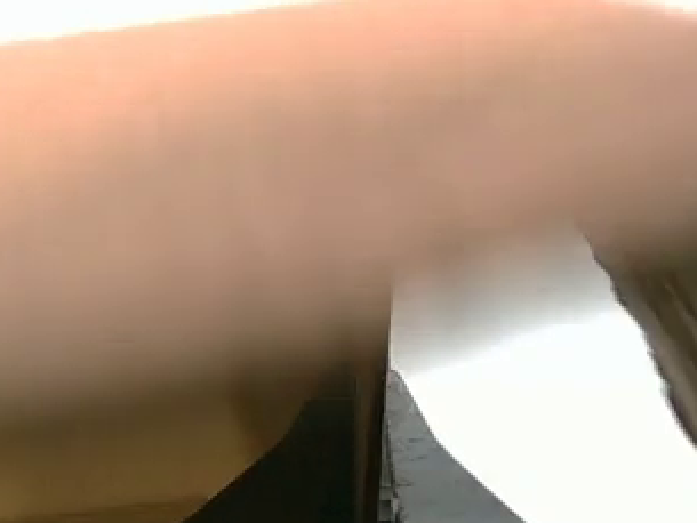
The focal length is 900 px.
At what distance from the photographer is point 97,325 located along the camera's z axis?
17.9 centimetres

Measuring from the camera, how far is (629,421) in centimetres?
28.2

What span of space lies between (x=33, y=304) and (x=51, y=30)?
289 mm

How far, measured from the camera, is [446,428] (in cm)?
28.4

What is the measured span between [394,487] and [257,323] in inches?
3.46

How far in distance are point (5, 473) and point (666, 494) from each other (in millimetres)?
189

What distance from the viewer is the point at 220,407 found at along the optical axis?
0.18 m

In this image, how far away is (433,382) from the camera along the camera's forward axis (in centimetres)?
29.6

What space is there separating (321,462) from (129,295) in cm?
9.0

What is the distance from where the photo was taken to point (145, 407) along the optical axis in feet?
0.58

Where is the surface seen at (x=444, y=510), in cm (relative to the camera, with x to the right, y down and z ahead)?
(0.9, 2.5, 8.7)

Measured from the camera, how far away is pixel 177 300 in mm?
180

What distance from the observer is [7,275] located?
18.3cm

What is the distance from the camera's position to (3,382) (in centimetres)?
17.8

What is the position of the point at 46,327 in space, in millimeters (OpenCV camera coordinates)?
(-60, 13, 179)

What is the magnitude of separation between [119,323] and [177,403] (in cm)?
2.0

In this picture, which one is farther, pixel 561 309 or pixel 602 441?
pixel 561 309

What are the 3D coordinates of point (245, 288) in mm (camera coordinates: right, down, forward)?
(-21, 6, 182)

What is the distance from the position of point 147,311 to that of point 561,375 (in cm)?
16.2
